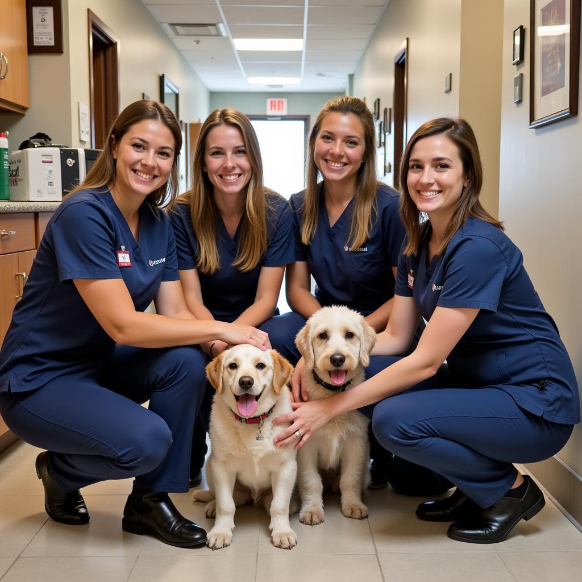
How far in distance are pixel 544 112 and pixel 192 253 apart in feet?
4.28

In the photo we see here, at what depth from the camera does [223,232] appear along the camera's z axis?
2377 millimetres

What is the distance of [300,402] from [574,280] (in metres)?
0.92

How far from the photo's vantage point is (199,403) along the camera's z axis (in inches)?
78.1

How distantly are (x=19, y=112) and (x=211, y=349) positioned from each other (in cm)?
272

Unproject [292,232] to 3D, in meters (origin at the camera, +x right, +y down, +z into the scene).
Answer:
(0.01, -0.22, 2.42)

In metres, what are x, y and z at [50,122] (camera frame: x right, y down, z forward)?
(-1.53, -1.07, 4.11)

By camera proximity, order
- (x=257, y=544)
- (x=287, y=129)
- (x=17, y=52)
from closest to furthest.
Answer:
(x=257, y=544) → (x=17, y=52) → (x=287, y=129)

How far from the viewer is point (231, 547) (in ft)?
5.93

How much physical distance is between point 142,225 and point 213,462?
29.9 inches

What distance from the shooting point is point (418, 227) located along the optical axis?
203cm

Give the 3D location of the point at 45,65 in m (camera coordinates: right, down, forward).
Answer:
(-1.54, -1.42, 4.07)

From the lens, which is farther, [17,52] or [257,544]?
[17,52]

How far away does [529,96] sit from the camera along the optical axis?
2334mm

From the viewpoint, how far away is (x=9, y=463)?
2455mm

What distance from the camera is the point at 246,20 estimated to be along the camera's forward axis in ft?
23.3

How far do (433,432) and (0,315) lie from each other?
1.71 m

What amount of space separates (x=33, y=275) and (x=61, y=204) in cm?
23

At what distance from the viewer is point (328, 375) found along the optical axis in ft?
6.31

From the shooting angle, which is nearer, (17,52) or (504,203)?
(504,203)

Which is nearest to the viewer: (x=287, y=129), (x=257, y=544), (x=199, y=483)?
(x=257, y=544)

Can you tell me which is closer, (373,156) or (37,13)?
(373,156)

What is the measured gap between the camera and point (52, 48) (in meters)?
4.03
